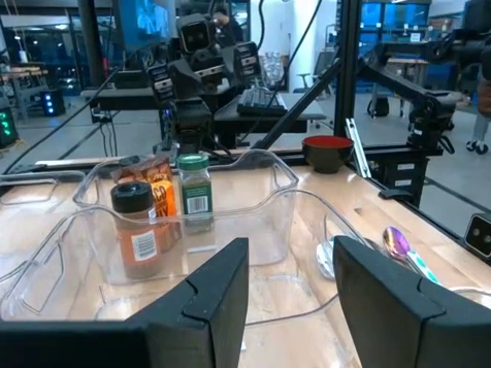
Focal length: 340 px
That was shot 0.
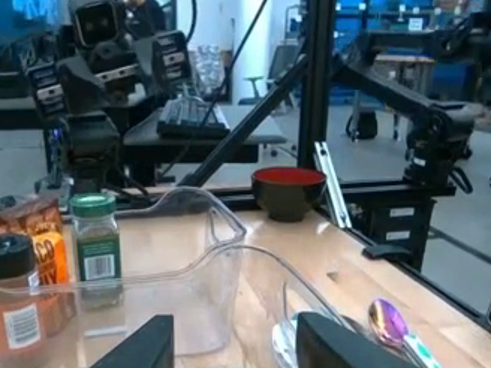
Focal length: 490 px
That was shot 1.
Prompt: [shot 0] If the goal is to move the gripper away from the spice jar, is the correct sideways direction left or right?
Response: Right.

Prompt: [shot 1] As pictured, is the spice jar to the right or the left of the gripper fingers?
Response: Left.

